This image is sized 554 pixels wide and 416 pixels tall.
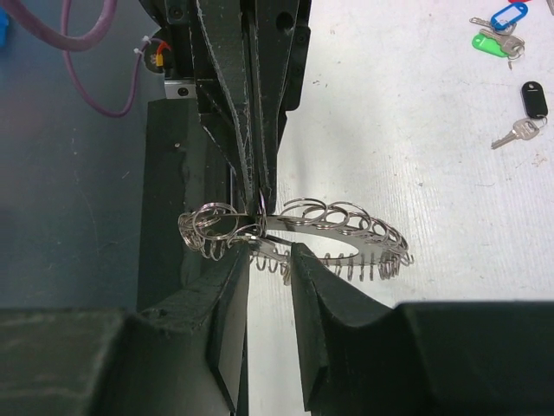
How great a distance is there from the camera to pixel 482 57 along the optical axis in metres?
0.422

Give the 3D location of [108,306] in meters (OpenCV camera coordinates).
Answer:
(-0.233, 0.139, 0.474)

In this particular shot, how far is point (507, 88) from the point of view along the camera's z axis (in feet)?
1.328

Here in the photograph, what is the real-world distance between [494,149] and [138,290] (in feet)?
1.590

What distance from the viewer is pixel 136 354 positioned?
3.6cm

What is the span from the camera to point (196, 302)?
0.083 m

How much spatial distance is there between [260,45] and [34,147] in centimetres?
61.1

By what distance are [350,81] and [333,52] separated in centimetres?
5.4

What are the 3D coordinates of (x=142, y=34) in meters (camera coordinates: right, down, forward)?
(-0.230, -0.299, 0.585)

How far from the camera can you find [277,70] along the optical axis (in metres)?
0.145

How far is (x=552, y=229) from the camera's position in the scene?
1.174ft

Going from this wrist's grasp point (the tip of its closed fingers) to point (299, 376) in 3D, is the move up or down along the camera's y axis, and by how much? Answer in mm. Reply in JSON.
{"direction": "down", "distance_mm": 176}

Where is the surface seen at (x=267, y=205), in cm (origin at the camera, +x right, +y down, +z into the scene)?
(-0.4, 0.0, 15.0)

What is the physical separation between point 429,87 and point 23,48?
74.0 centimetres

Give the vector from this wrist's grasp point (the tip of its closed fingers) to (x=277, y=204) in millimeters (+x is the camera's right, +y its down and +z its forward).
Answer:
(6, -22, 308)

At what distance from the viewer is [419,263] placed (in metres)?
0.384

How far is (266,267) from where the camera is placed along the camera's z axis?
43.0 centimetres

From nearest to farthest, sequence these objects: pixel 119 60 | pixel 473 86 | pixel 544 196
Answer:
pixel 544 196 → pixel 473 86 → pixel 119 60

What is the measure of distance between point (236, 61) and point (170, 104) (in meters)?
0.426

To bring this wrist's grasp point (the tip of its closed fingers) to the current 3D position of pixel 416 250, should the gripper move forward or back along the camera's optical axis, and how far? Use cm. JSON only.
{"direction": "forward", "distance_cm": 23.8}

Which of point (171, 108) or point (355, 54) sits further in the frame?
point (171, 108)

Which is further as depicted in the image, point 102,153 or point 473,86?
point 102,153

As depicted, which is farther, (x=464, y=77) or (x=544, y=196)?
(x=464, y=77)

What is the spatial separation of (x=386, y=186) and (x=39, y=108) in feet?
2.010

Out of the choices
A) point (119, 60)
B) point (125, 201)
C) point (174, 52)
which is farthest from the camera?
point (119, 60)

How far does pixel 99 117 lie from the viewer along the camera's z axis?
0.565 metres

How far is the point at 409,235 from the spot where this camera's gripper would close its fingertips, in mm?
292
